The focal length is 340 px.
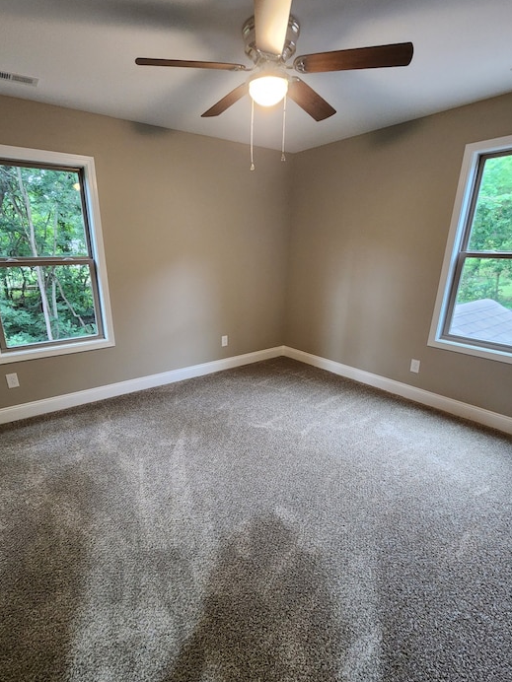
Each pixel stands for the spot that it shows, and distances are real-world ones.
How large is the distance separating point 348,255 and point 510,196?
137 centimetres

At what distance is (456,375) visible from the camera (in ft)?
10.2

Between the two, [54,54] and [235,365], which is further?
[235,365]

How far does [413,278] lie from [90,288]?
299 centimetres

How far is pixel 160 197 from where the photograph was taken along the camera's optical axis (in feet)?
10.7

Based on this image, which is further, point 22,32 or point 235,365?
point 235,365

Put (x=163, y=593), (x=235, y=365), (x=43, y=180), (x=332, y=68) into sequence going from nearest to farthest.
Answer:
(x=163, y=593)
(x=332, y=68)
(x=43, y=180)
(x=235, y=365)

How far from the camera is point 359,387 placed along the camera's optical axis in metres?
3.68

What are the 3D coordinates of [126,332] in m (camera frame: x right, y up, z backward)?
(-1.29, 0.07, -3.29)

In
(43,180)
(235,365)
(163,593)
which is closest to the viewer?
(163,593)

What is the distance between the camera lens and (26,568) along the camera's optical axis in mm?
1458

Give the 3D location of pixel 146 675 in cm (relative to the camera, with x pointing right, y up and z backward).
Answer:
(-39, -119, -109)

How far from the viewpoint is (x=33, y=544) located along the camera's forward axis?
1.59m

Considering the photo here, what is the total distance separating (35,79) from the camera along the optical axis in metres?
2.23

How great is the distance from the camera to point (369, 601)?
55.3 inches

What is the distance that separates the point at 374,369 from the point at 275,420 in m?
1.40

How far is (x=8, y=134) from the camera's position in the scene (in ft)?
8.13

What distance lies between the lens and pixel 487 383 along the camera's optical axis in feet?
9.64

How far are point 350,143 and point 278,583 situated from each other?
3799 mm

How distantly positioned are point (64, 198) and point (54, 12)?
4.67 ft

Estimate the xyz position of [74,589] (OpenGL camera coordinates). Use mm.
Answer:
(-806, -1109, -1371)

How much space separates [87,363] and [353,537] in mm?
2640

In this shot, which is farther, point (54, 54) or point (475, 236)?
point (475, 236)
